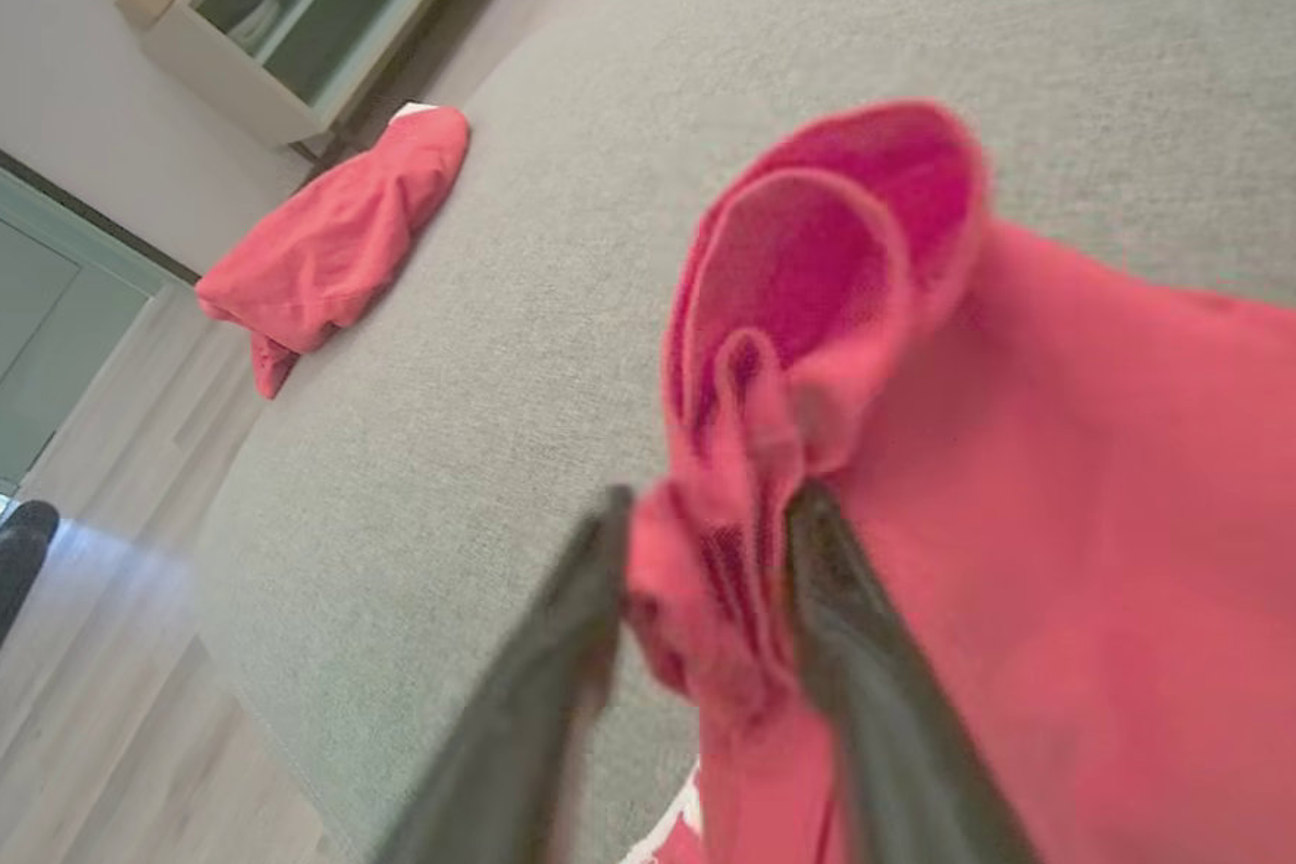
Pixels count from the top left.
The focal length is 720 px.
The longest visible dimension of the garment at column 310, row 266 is 0.182 m.
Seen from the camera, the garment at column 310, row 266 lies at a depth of 0.405 m.
